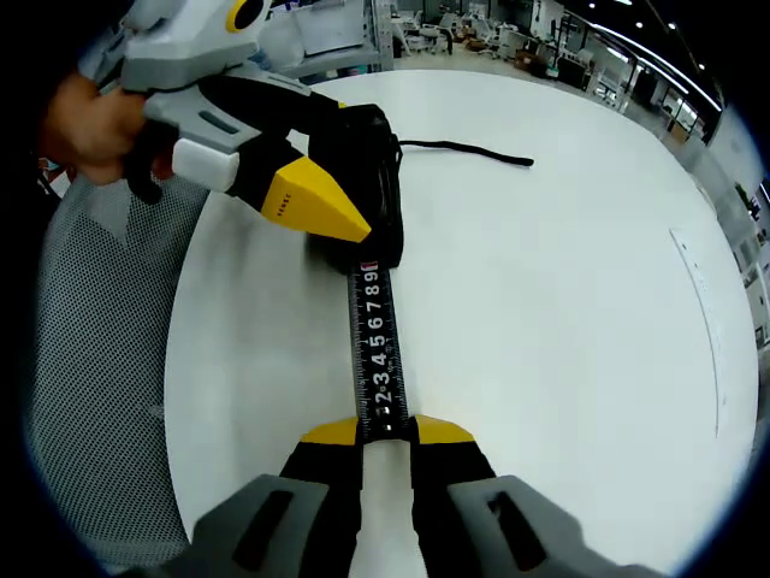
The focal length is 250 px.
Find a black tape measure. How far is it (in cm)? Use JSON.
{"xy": [380, 396], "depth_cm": 11.5}
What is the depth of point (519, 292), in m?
0.149
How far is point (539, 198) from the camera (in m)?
0.182
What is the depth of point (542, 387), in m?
0.124
